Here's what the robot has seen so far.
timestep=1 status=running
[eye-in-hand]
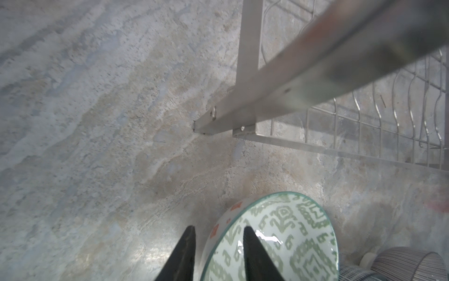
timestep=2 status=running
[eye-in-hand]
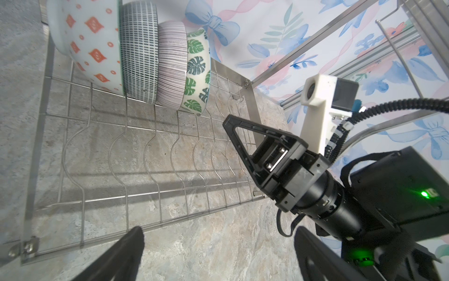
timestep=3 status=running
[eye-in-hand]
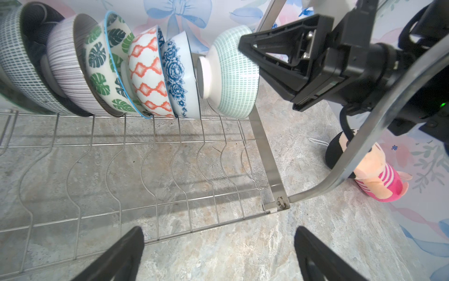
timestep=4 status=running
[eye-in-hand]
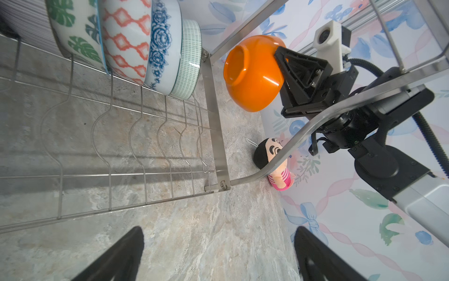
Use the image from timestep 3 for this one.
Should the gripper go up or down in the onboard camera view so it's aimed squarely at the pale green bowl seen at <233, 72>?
Up, as the camera sees it.
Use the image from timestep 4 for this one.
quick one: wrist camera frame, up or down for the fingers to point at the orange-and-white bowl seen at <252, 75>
Go up.
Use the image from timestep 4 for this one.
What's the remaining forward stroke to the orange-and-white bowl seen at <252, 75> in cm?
Estimated 18.1 cm.
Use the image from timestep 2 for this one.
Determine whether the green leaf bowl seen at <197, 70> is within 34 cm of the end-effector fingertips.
yes
